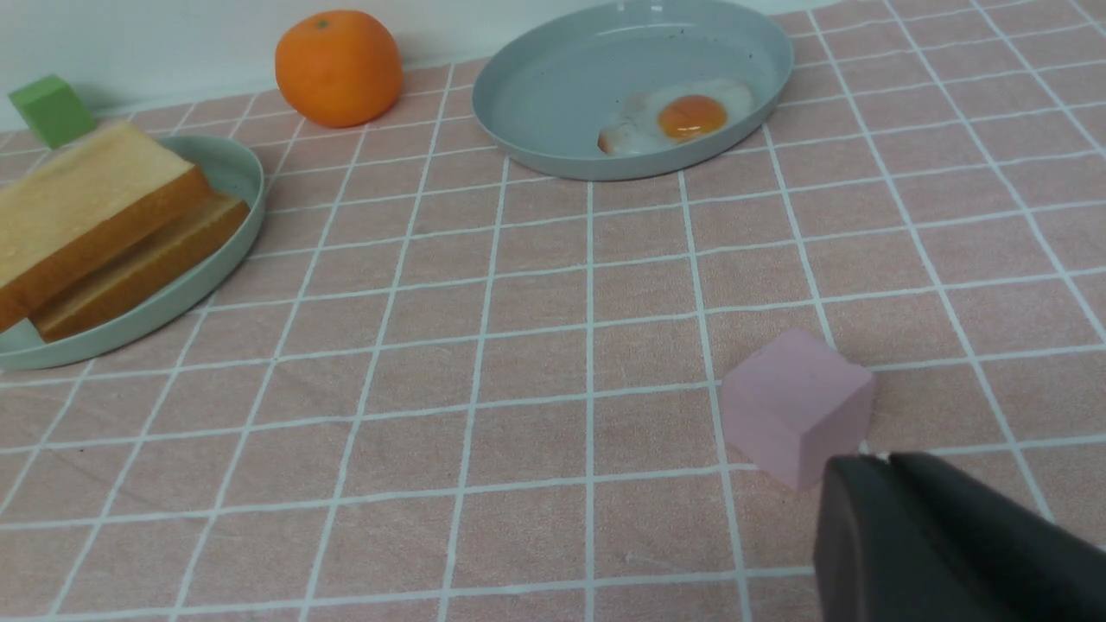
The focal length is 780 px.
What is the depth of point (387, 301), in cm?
37.2
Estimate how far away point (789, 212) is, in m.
0.371
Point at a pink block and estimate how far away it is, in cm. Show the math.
Location: (794, 415)
Edge pixels: (732, 369), (858, 447)
Apparent size = sqrt((858 - 732)^2 + (447 - 369)^2) = 148 px
True size: about 4.9 cm
Distance from the camera = focal length * true size / apparent size = 780 * 4.9 / 148 = 25.8 cm
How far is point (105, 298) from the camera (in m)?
0.385
